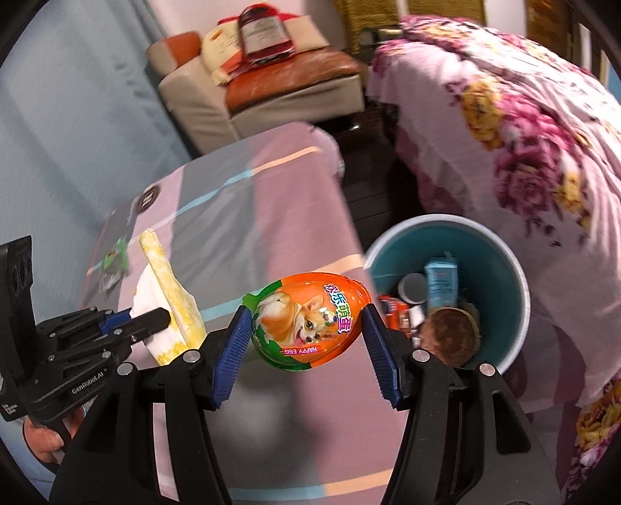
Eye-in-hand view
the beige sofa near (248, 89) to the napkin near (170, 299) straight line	1088 millimeters.
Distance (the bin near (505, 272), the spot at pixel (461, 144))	246 millimeters.
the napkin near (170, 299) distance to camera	168 millimeters.
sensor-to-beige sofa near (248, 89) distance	901 millimeters.
